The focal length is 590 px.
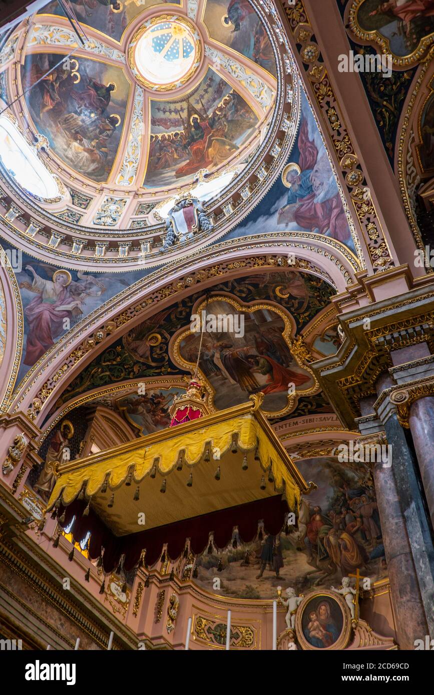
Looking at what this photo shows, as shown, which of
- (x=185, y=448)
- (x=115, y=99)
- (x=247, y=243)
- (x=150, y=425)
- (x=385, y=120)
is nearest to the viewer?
(x=185, y=448)

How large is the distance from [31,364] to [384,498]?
601cm

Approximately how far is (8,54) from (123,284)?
4.97m

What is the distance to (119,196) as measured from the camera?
12375 mm

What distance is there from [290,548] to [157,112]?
9620mm

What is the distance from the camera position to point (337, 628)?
31.1 feet

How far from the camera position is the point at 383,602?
31.4 ft

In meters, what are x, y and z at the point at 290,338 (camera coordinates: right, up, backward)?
(1.16, 0.15, -9.29)

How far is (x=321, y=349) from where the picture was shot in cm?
936

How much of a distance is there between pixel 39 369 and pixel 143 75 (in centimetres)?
784

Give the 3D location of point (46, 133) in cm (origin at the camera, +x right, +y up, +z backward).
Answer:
(-351, 441, -1206)

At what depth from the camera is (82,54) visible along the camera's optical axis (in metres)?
12.5

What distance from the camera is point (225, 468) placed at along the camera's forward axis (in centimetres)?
583

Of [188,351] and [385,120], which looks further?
[188,351]

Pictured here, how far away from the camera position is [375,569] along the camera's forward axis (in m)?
10.1

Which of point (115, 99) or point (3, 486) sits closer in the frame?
point (3, 486)

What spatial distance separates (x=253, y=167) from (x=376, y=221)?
11.9ft

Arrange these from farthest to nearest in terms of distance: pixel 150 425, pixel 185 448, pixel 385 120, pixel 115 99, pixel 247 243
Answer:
pixel 115 99 → pixel 150 425 → pixel 247 243 → pixel 385 120 → pixel 185 448

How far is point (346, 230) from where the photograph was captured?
7.70 m

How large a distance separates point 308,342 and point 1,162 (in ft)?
20.5

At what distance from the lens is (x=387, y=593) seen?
966 centimetres

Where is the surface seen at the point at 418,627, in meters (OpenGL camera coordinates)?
(1.37, -1.90, -3.99)
